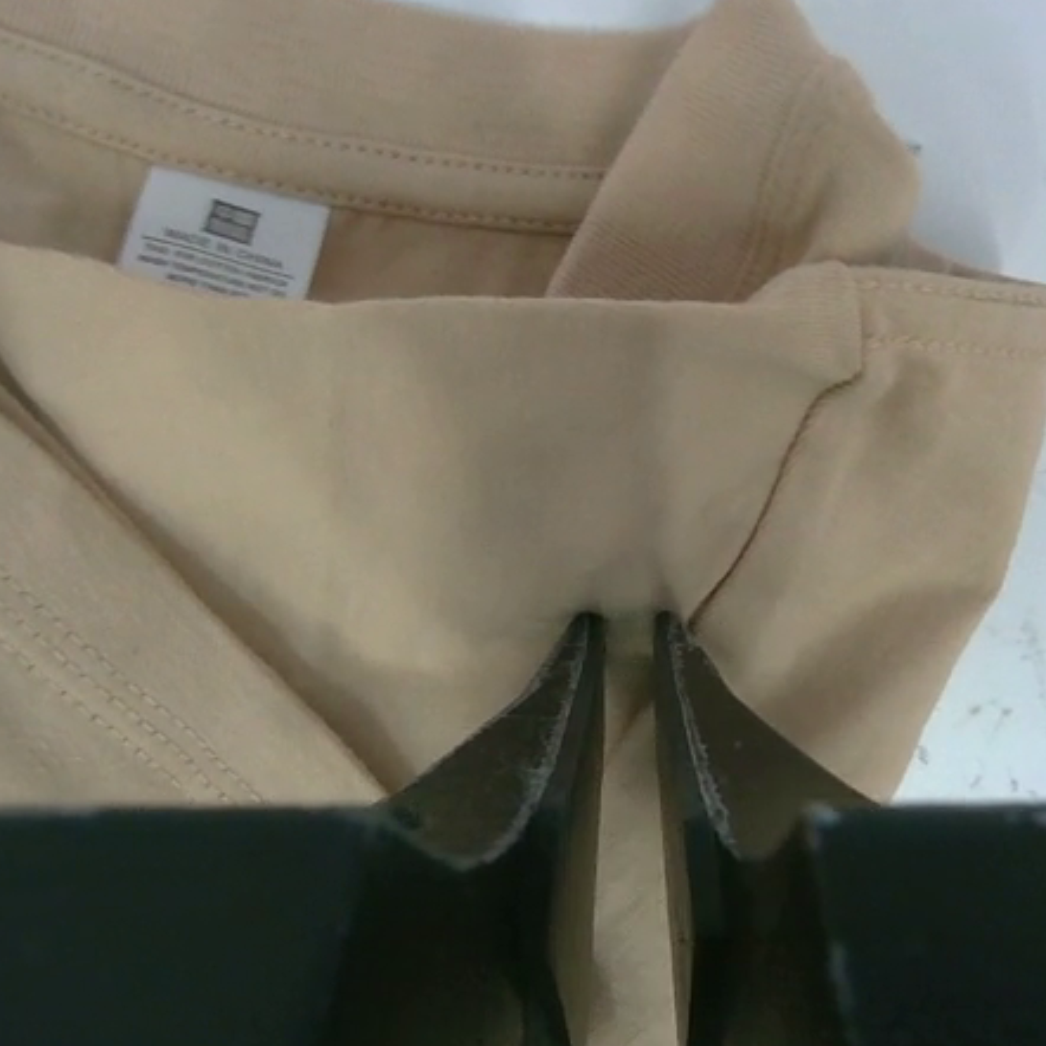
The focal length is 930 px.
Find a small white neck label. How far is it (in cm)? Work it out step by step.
Pixel: (204, 235)
Edge pixels: (133, 217), (315, 261)
Size in pixels = sqrt((315 - 133)**2 + (261 - 217)**2) = 187 px
True size ~ 2.7 cm
Depth = focal length * true size / size in pixels = 930 * 2.7 / 187 = 13.4 cm
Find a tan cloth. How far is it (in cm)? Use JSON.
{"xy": [625, 356], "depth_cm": 13.6}
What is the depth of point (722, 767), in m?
0.091
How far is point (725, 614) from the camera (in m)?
0.150
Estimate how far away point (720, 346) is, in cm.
13.6
